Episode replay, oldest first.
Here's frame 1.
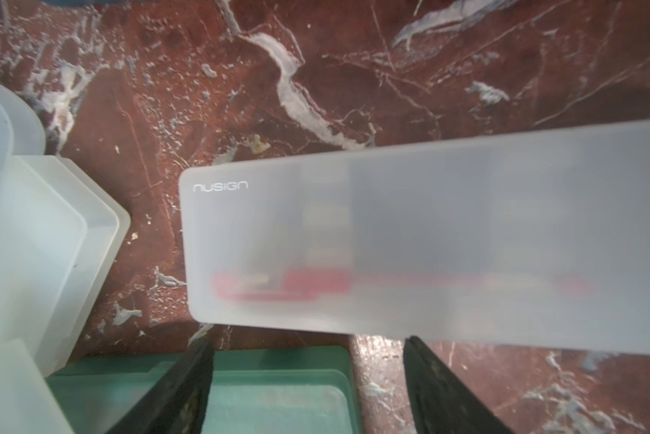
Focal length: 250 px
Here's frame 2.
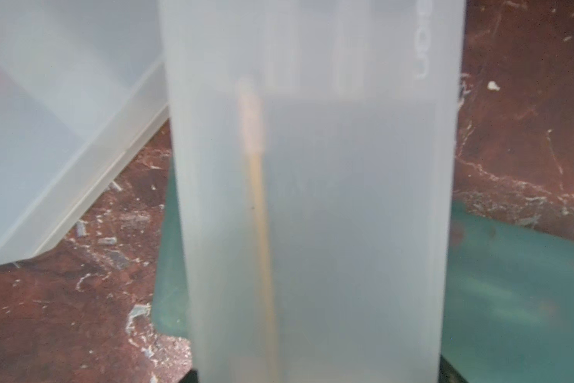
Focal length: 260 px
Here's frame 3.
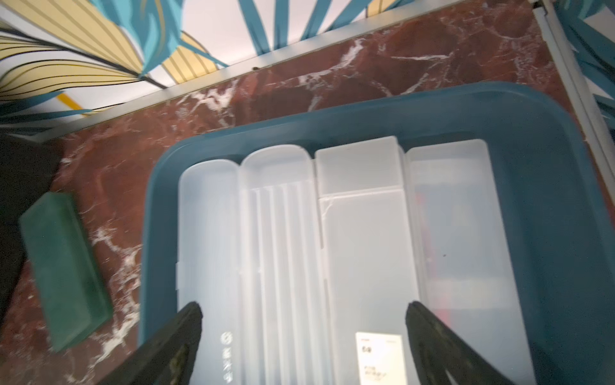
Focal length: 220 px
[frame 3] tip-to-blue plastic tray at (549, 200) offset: 18 cm right / 1 cm up / 8 cm forward
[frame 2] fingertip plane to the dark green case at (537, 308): 2 cm
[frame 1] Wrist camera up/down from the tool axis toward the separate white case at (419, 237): up
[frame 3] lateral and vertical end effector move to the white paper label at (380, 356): 6 cm right / 9 cm down
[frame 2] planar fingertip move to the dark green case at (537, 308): 9 cm right / 1 cm up
